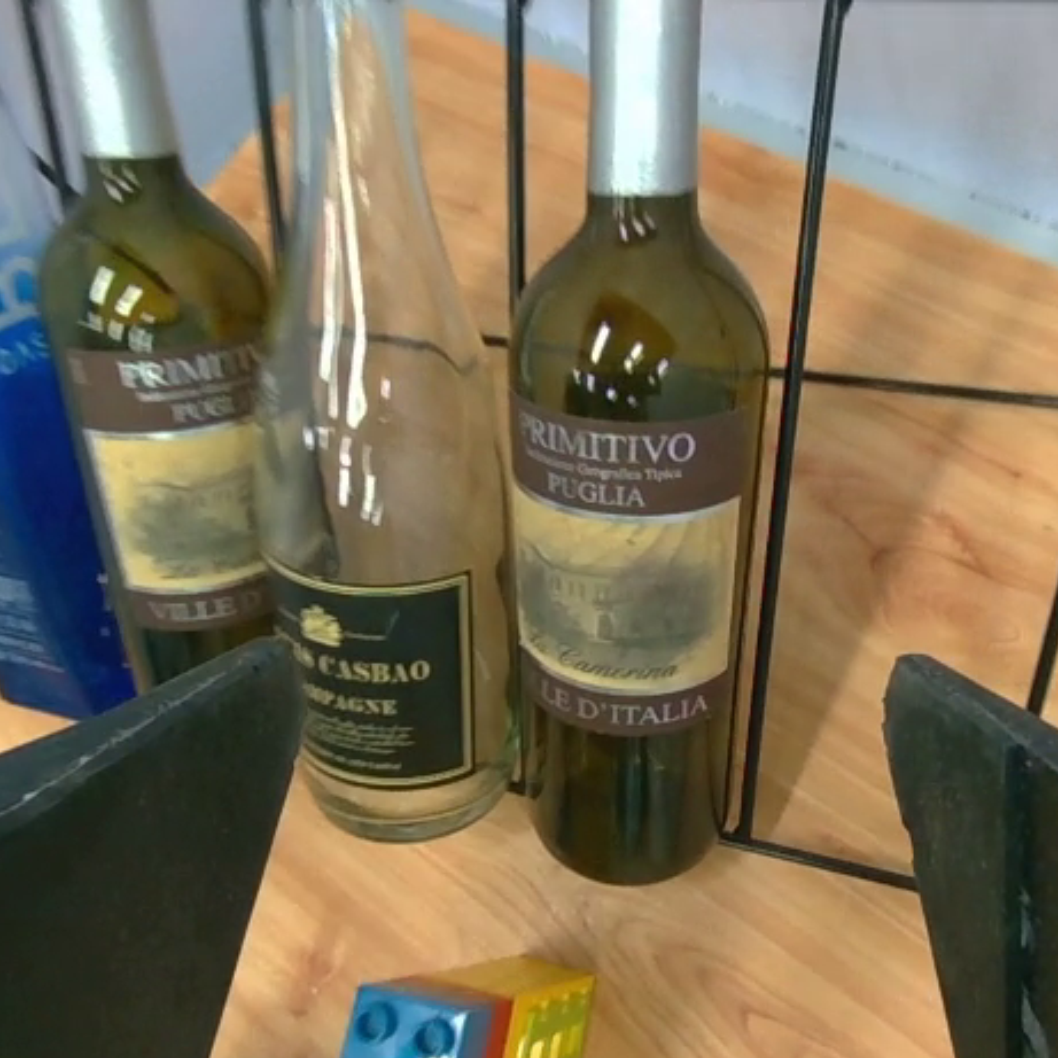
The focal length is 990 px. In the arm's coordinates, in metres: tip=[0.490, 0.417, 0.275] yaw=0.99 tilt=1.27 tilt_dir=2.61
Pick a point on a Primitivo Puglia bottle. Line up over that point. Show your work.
Primitivo Puglia bottle: at (643, 529)
Where the gripper would land: (739, 830)
Error right in the image ~ -0.010 m
Error up in the image ~ 0.064 m
Image right, in the arm's axes = (cos(yaw), sin(yaw)) = (cos(0.99), sin(0.99)) = (0.549, 0.836)
Image up, in the arm's axes = (-sin(yaw), cos(yaw)) = (-0.836, 0.549)
Move = error right * image right + error up * image up = -0.010 * (0.549, 0.836) + 0.064 * (-0.836, 0.549) = (-0.059, 0.027) m
New position = tip + move = (0.490, 0.417) + (-0.059, 0.027) = (0.431, 0.444) m
Length of the move = sqrt((-0.059)**2 + 0.027**2) = 0.065 m
Lined up to begin with (within 0.02 m)? 0.065 >= 0.02, so no
